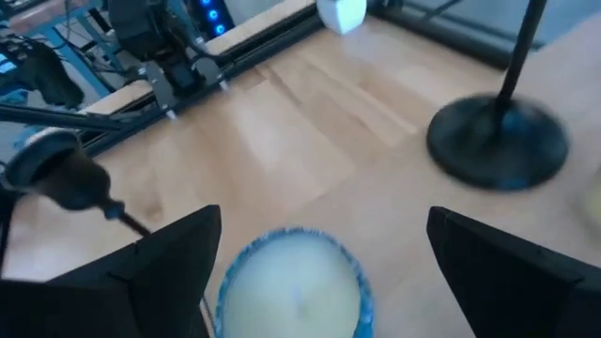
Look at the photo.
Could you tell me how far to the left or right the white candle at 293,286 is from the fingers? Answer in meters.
left: 0.013

